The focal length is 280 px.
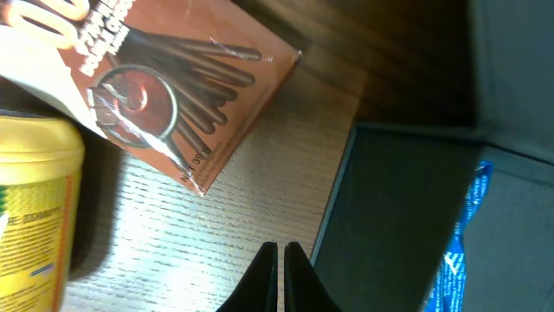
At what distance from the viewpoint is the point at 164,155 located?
0.376 feet

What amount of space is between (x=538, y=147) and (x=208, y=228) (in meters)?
0.21

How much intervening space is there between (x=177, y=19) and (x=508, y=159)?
0.650 ft

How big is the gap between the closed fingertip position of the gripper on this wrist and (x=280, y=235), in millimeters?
63

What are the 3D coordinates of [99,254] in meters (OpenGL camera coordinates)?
(-0.094, -0.051, -0.144)

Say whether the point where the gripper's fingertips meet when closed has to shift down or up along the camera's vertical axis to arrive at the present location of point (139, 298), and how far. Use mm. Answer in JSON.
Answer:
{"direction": "down", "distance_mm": 44}

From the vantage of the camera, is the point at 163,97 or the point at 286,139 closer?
the point at 163,97

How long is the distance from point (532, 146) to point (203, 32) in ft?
0.66

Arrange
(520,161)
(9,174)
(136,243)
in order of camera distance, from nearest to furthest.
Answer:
(9,174) → (136,243) → (520,161)

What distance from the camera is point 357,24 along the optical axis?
14.3cm

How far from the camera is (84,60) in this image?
0.10m

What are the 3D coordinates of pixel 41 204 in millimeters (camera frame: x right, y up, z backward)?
(-87, -18, -102)

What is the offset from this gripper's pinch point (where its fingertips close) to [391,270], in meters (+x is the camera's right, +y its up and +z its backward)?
(0.039, -0.005, 0.000)

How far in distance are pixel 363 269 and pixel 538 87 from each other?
0.518 feet

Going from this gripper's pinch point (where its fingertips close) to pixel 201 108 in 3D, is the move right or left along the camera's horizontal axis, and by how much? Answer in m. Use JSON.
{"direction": "left", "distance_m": 0.031}

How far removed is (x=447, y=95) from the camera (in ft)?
0.52

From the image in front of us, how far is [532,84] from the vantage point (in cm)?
16.5

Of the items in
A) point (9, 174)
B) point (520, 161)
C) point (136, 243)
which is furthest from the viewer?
point (520, 161)

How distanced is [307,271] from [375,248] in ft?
0.16

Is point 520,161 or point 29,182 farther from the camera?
point 520,161

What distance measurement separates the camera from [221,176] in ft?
0.48

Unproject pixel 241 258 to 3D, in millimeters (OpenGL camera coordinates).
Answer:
(-21, -57, -157)

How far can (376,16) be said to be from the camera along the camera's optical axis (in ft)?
0.47

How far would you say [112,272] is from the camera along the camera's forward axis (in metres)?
0.15

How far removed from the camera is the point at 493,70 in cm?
16.0

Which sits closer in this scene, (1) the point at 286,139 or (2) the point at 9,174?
(2) the point at 9,174

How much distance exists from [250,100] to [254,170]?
0.146 ft
